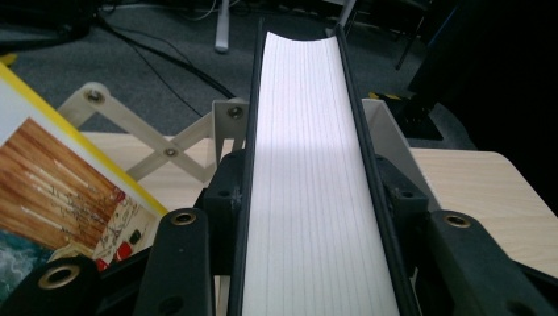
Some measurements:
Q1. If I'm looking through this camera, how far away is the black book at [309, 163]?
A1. 8.7 cm

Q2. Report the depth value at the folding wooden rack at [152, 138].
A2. 18.1 cm

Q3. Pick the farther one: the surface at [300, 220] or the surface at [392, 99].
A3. the surface at [392, 99]

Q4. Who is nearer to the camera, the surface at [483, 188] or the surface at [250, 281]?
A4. the surface at [250, 281]

